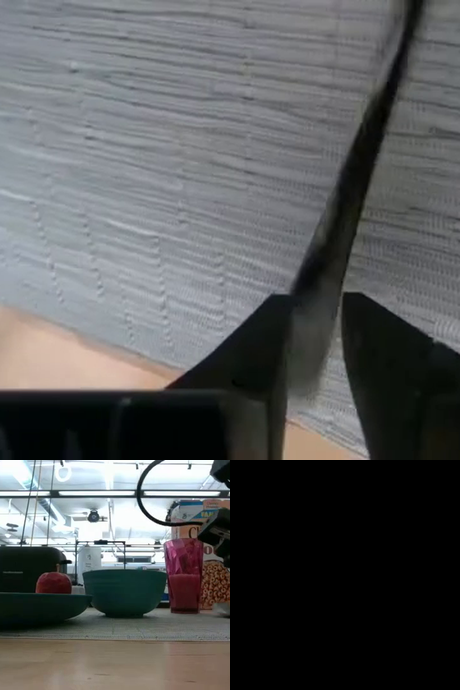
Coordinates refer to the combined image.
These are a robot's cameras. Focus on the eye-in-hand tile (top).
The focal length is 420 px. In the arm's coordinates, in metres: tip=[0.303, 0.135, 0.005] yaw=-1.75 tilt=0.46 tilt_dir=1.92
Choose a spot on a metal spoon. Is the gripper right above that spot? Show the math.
Metal spoon: pixel (343, 230)
Where the gripper would land: (330, 283)
Offset right in the picture: about 0.002 m
Offset up in the picture: about 0.018 m
Picture right, in the arm's axes = (cos(yaw), sin(yaw)) = (cos(-1.75), sin(-1.75)) = (-0.178, -0.984)
Picture up, in the arm's axes = (-sin(yaw), cos(yaw)) = (0.984, -0.178)
Move = offset right * picture right + offset up * picture up = 0.002 * (-0.178, -0.984) + 0.018 * (0.984, -0.178) = (0.017, -0.005) m
New position = tip + move = (0.303, 0.135) + (0.017, -0.005) = (0.320, 0.130) m
Distance to move = sqrt(0.017^2 + (-0.005)^2) = 0.018 m
Lined up (within 0.02 m)? 0.018 < 0.02, so yes
